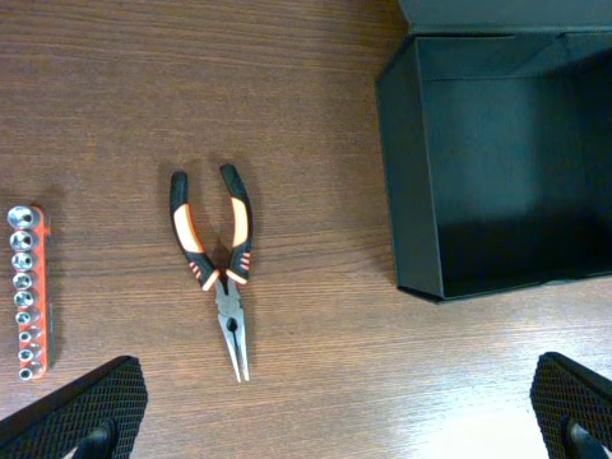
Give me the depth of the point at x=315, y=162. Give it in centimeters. 34.2
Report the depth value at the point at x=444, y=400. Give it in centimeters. 34.8
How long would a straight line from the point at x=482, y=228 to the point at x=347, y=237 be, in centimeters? 12.3
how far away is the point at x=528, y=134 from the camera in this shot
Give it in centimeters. 36.4
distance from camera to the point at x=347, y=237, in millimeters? 343
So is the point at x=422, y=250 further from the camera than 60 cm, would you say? no
